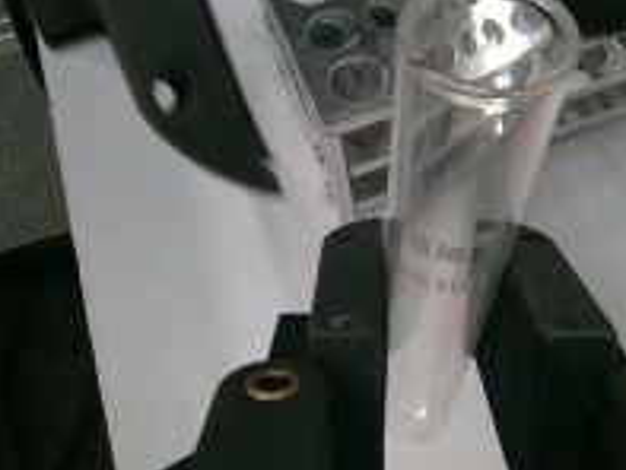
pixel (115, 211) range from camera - 312 mm
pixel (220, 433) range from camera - 64 mm
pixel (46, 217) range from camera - 1148 mm
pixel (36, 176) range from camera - 1184 mm
